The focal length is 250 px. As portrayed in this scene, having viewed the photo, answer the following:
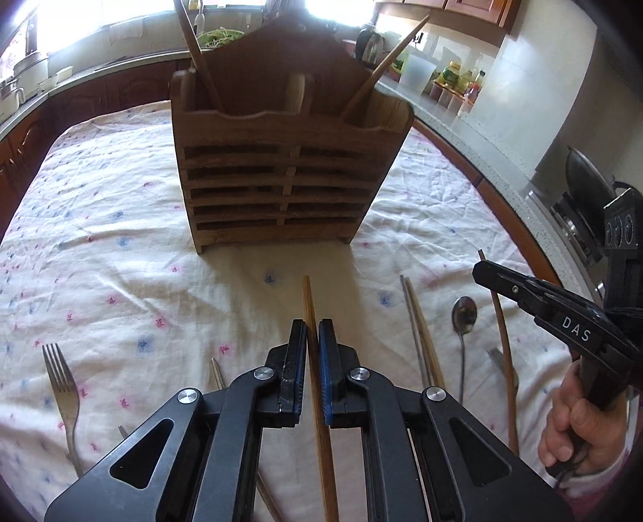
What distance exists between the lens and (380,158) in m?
0.157

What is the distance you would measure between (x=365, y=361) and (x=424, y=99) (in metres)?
0.933

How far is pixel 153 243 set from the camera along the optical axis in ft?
0.591

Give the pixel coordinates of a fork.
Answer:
(64, 398)

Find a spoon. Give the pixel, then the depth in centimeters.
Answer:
[463, 317], 19.6 centimeters

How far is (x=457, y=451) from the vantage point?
0.124 ft

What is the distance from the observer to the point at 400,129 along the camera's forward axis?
5.46 inches

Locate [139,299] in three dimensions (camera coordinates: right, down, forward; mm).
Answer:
(-125, 27, 150)

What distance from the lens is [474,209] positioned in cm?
34.0

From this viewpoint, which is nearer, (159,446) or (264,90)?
(159,446)

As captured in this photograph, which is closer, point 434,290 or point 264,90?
point 264,90

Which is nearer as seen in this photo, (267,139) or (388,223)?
(267,139)

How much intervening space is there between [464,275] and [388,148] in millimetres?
176

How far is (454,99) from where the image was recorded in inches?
27.99

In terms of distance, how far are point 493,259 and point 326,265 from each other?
0.828 feet

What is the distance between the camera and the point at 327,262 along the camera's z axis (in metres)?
0.210

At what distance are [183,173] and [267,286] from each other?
0.100 metres

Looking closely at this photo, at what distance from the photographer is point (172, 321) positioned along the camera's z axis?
15.0 cm

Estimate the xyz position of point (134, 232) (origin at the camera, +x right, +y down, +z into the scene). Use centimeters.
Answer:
(-15.6, -2.8, 18.1)
